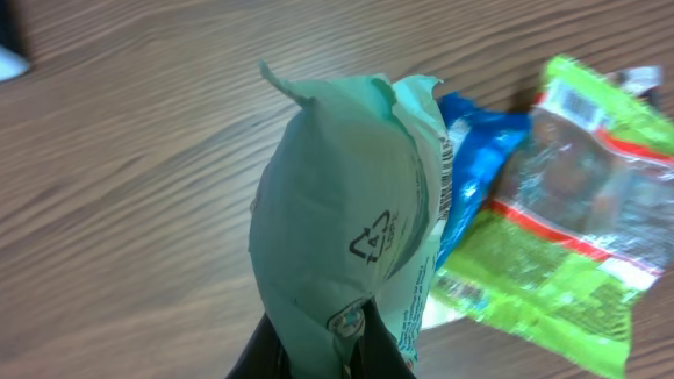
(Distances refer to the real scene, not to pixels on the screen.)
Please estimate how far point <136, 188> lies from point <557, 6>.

Approximately 36.7 cm

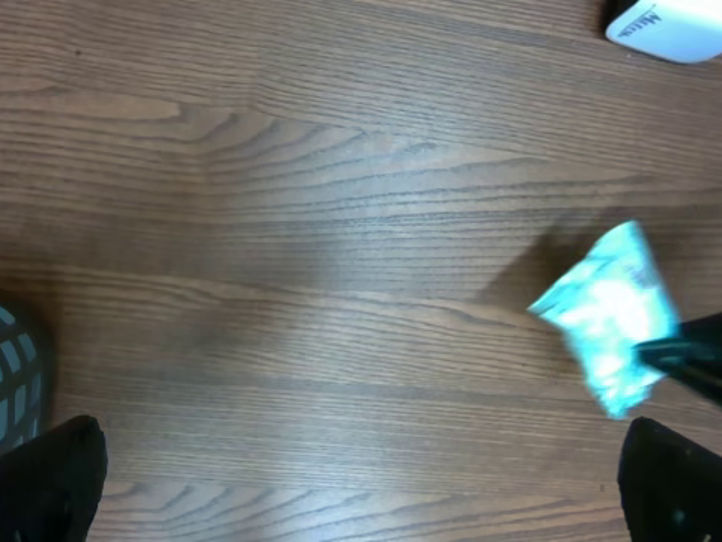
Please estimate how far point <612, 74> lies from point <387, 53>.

Approximately 18.2 cm

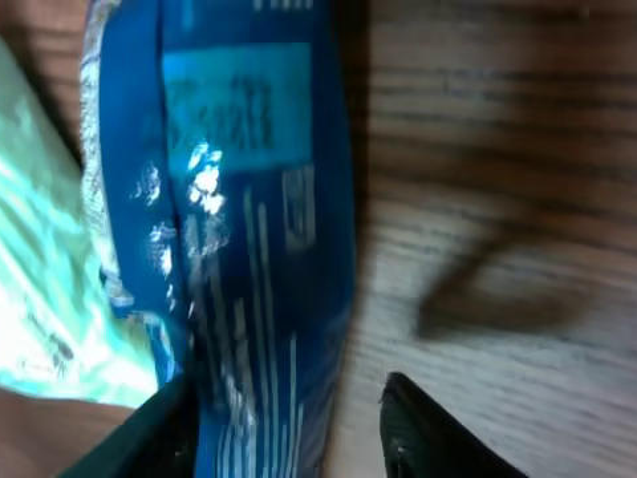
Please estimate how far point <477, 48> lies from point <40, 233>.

Approximately 11.5 cm

